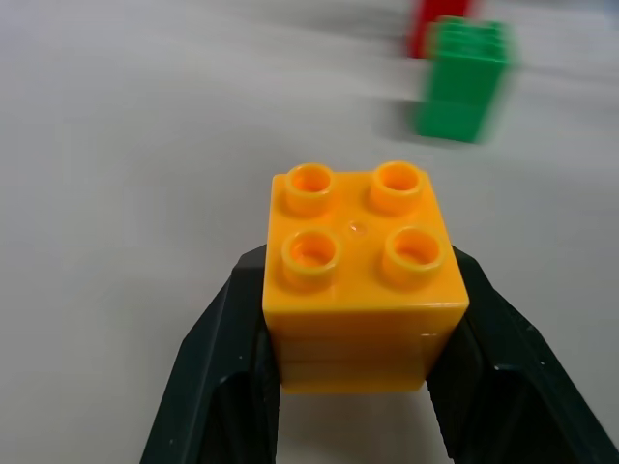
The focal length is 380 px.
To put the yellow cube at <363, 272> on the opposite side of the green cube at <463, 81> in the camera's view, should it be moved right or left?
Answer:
Right.
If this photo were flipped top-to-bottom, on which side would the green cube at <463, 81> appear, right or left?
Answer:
Right.
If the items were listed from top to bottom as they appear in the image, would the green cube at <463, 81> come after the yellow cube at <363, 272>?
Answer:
No.
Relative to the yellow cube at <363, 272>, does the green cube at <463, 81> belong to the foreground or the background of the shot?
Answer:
The background.
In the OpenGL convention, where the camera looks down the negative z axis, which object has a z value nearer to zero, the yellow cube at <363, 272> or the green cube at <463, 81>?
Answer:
The yellow cube.
